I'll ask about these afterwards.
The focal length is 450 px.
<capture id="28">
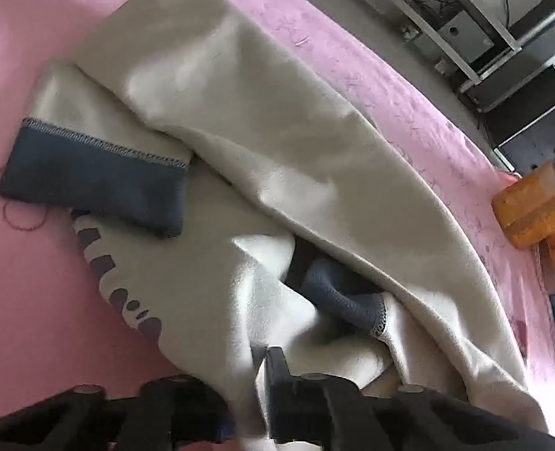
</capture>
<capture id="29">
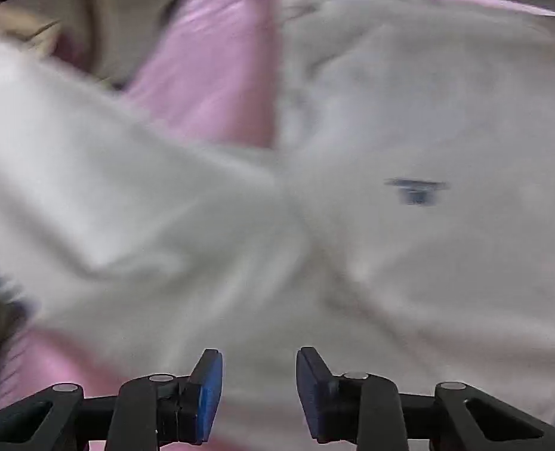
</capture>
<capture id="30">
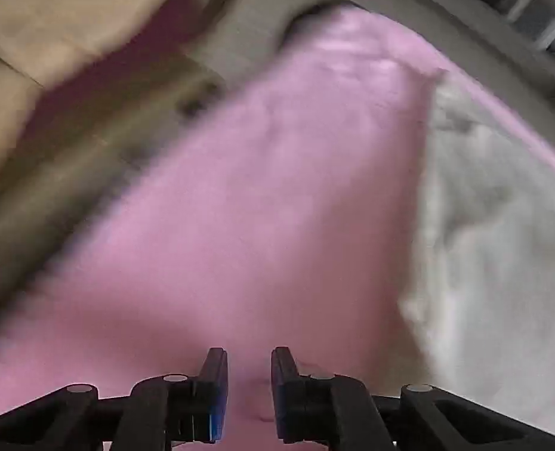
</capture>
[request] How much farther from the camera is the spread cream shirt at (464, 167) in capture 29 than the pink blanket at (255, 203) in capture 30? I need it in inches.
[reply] 2.1 inches
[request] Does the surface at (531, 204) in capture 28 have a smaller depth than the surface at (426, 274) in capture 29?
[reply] No
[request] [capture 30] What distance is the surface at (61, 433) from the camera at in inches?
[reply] Roughly 2.7 inches
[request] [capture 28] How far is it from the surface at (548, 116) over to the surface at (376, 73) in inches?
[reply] Roughly 81.0 inches
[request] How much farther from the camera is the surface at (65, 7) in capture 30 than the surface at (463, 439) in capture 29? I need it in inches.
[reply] 3.2 inches
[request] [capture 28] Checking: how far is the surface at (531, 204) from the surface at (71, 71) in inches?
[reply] Roughly 21.4 inches
